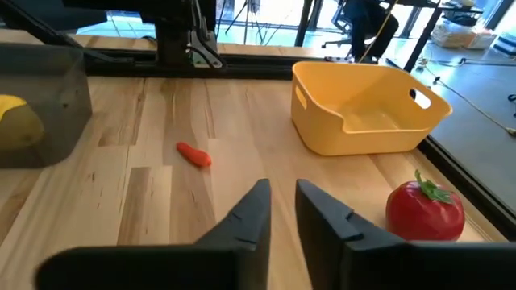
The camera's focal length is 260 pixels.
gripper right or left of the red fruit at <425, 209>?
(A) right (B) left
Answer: (B) left
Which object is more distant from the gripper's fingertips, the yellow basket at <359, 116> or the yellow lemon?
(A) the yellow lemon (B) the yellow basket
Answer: (B) the yellow basket
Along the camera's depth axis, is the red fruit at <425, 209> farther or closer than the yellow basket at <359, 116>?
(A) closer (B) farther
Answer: (A) closer
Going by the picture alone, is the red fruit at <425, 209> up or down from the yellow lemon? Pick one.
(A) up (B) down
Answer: (B) down
